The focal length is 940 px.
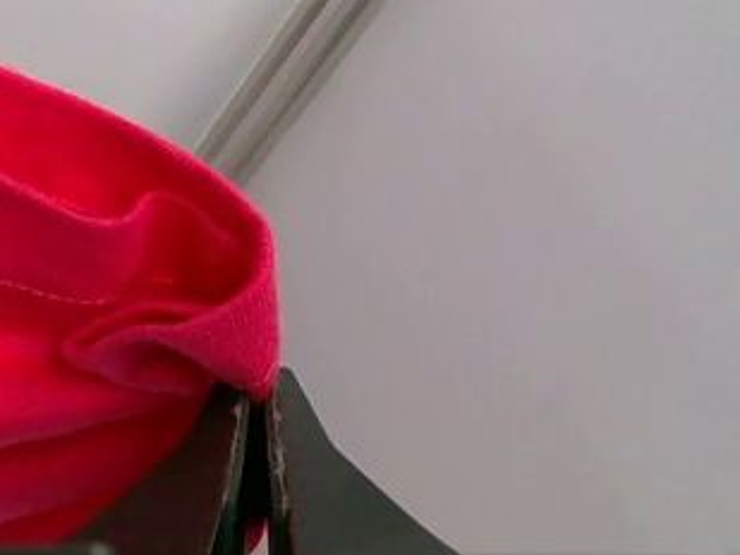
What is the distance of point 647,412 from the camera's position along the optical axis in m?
0.458

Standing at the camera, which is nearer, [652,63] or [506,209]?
[652,63]

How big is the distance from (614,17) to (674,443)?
0.678 feet

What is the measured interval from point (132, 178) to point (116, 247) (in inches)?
0.51

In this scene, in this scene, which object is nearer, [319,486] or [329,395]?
[319,486]

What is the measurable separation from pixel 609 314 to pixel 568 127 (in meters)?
0.097

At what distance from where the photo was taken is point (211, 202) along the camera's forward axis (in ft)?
0.497

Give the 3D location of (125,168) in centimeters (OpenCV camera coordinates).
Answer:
(-4.2, -1.9, 15.6)

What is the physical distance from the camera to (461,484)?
1.716 feet

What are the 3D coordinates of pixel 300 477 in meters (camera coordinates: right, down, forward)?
(-0.007, 0.021, 0.097)

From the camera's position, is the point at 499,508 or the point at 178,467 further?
the point at 499,508

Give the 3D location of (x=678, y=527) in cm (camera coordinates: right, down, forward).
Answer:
(14.0, 11.5, 44.6)

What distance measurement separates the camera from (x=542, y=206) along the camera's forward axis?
1.627ft

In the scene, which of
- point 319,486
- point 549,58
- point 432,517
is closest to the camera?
point 319,486

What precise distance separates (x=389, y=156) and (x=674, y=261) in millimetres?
185

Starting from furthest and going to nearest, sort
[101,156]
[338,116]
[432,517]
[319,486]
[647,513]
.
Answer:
[338,116], [432,517], [647,513], [101,156], [319,486]

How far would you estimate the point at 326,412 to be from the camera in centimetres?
59.7

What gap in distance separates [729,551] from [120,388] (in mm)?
359

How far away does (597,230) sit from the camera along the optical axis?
18.74 inches

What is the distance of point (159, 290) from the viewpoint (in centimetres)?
15.4

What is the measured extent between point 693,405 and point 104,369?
1.165 ft

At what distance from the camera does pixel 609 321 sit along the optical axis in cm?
47.1

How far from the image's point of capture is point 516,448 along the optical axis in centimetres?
50.0
